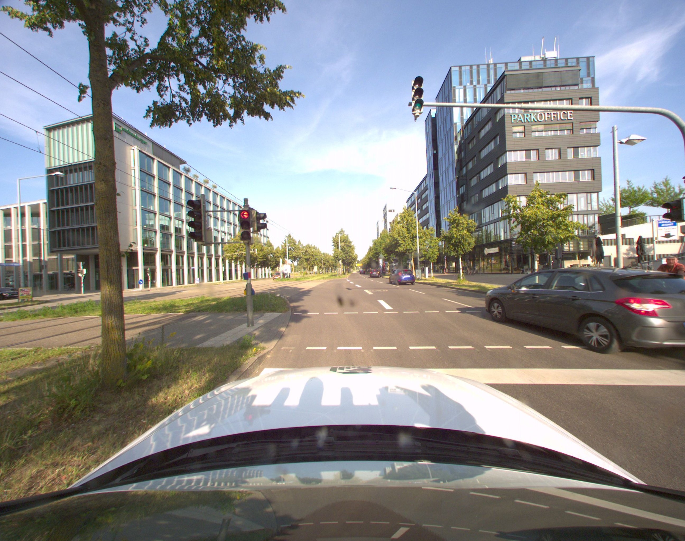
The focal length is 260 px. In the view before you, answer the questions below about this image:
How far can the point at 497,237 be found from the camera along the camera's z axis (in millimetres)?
41093

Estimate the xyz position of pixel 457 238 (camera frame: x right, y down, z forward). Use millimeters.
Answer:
(8731, -2428, 20406)

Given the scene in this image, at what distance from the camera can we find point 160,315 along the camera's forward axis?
30.0ft

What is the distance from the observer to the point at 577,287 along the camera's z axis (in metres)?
5.17

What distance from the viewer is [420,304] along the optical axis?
1045 centimetres

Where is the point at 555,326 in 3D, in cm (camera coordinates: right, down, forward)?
(434, 117, 534)

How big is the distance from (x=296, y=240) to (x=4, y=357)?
56.0m

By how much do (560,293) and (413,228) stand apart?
1365 inches

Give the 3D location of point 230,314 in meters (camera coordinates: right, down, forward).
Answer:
(-4.14, 1.58, 9.05)

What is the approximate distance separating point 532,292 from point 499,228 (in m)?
41.0

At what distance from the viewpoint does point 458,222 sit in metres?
20.8

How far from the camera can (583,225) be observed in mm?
11846

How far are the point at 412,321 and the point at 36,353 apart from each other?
823cm

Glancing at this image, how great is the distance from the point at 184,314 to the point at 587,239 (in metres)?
48.3

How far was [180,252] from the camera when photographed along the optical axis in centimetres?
5509

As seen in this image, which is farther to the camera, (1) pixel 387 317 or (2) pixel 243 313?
(2) pixel 243 313

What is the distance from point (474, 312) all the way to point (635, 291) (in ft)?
15.2

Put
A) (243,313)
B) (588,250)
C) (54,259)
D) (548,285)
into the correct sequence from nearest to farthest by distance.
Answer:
(548,285) < (243,313) < (588,250) < (54,259)

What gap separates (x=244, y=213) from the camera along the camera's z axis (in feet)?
22.5

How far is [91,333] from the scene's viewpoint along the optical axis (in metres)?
6.57

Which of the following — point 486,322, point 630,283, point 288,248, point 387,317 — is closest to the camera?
point 630,283

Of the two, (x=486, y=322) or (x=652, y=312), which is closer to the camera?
(x=652, y=312)

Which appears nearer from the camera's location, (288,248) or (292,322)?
(292,322)
